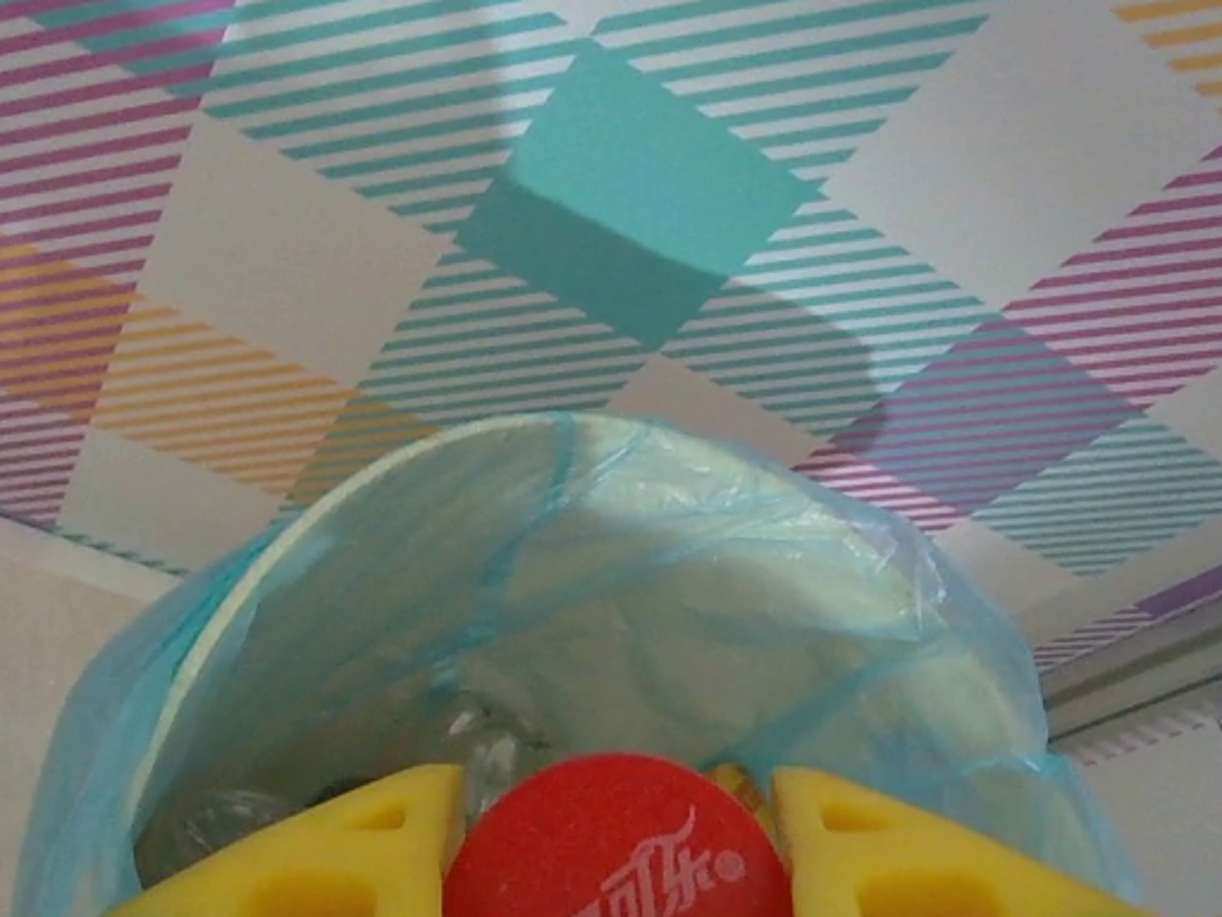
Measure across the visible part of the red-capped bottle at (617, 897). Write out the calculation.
Real size ≈ 2.6 cm
Edge pixels: (445, 897), (791, 897)
Apparent size = 791 - 445 = 346 px
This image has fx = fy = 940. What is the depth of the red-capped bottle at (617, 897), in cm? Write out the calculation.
Depth = focal length * real size / apparent size = 940 * 2.6 / 346 = 7.1 cm
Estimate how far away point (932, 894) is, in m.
0.069
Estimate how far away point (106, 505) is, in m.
0.445
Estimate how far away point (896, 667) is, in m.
0.292
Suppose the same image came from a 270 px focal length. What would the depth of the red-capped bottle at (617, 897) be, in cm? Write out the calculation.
Depth = focal length * real size / apparent size = 270 * 2.6 / 346 = 2.0 cm
